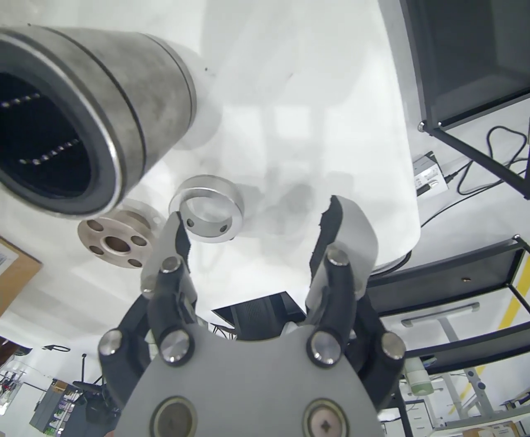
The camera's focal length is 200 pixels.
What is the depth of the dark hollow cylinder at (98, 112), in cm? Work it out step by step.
Physical span ≈ 5.5 cm
Opposite edges: (98, 30), (98, 215)
Span in pixels = 215 - 30 = 185 px
Distance = focal length * physical span / span in pixels = 200 * 5.5 / 185 = 5.9 cm
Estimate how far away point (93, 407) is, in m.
2.586
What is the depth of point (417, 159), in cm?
68.5
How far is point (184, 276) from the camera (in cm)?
8.2
